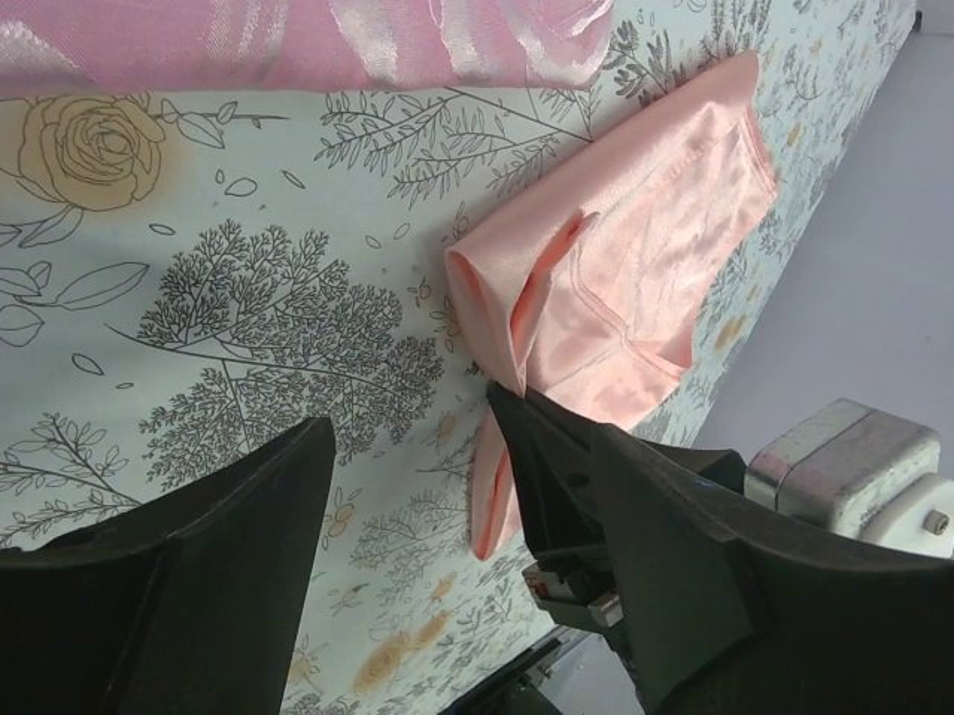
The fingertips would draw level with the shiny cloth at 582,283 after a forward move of 13.8 centimeters.
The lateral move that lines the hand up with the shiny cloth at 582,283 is 5.9 centimeters right.
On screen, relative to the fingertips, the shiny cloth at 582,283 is higher.
